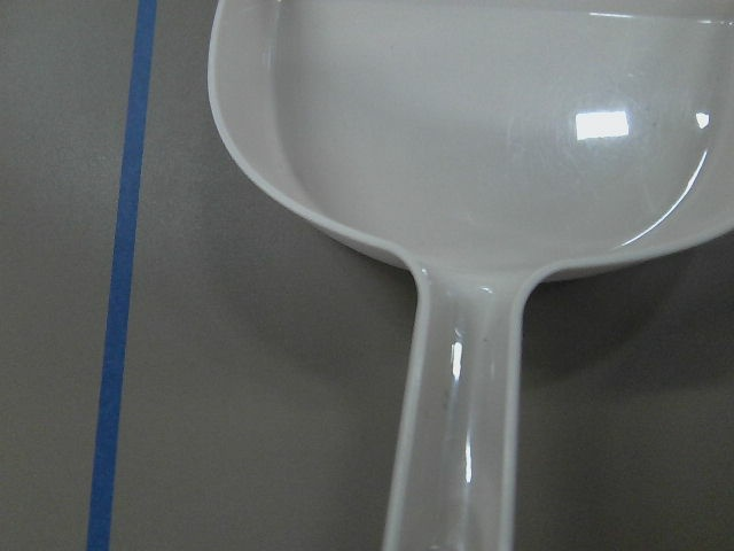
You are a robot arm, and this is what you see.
(1) Depth estimate for the surface at column 312, row 276, please.
1) 965 millimeters
2) 1960 millimeters
3) 475 millimeters
4) 234 millimeters
Solution: 4) 234 millimeters
(2) Depth estimate for the surface at column 692, row 487, please.
1) 336 millimeters
2) 197 millimeters
Solution: 2) 197 millimeters
(3) Depth estimate for the surface at column 600, row 83, please.
1) 463 millimeters
2) 235 millimeters
3) 912 millimeters
4) 119 millimeters
Solution: 2) 235 millimeters
(4) Depth estimate for the surface at column 273, row 489, please.
1) 919 millimeters
2) 1893 millimeters
3) 216 millimeters
4) 446 millimeters
Solution: 3) 216 millimeters
(5) Depth estimate for the surface at column 272, row 402, please.
1) 321 millimeters
2) 224 millimeters
Solution: 2) 224 millimeters
(6) Depth estimate for the surface at column 713, row 43, please.
1) 61 millimeters
2) 232 millimeters
3) 119 millimeters
Solution: 2) 232 millimeters
